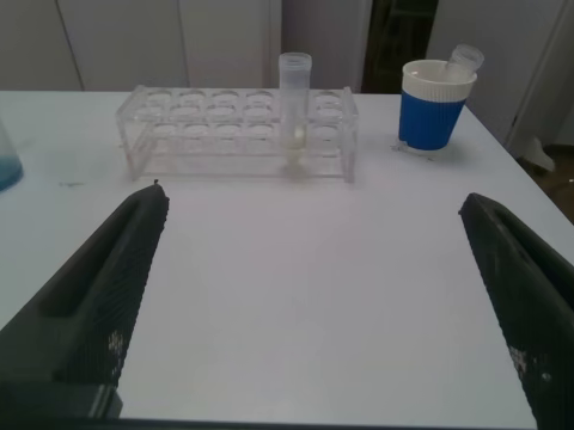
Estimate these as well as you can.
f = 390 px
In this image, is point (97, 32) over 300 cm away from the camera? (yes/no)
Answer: No.
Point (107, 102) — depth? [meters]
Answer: About 0.574 m.
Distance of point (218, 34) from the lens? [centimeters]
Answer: About 114.8 cm.
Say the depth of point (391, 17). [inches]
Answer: About 100.5 in.
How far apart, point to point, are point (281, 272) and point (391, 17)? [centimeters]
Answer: About 270.2 cm.
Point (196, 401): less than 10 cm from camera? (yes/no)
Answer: No.
